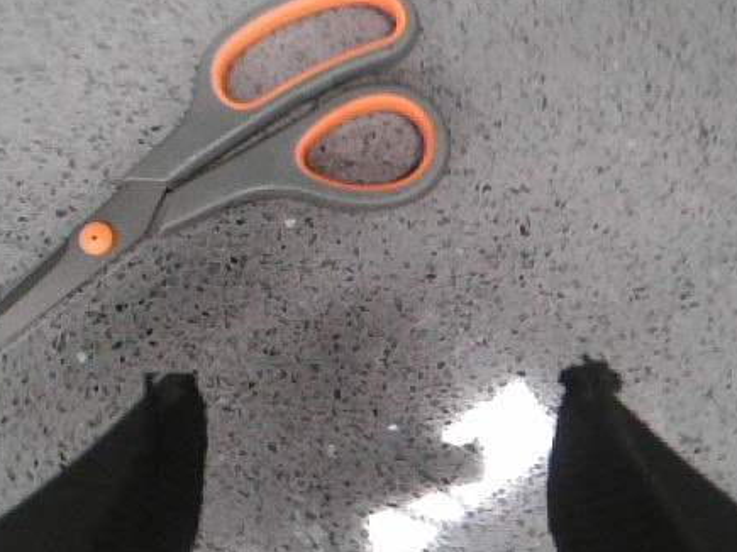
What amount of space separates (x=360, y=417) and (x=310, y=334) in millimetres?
29

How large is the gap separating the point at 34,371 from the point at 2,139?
7.2 cm

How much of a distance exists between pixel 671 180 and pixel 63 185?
0.633 ft

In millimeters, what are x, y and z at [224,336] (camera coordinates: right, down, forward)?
(-44, 18, 257)

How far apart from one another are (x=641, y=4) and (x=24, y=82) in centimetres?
20.3

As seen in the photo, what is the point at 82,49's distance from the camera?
0.263 meters

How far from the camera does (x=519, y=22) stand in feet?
0.894

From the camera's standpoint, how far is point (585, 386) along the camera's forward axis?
0.370 feet

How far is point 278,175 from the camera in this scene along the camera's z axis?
252 millimetres

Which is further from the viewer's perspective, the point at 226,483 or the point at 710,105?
the point at 710,105

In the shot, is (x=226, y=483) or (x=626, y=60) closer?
(x=226, y=483)

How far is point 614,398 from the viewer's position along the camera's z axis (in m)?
0.106

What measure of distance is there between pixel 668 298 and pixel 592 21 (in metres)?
0.095

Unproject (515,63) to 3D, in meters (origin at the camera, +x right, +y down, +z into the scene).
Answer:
(0.049, -0.070, 0.271)

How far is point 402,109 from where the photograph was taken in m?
0.257

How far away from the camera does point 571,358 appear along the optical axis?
0.262 meters

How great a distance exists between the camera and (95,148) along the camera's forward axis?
0.260 metres

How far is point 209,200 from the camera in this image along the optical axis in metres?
0.251

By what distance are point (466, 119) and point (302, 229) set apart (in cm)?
6.4

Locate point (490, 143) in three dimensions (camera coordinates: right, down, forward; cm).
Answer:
(4.0, -4.3, 26.8)
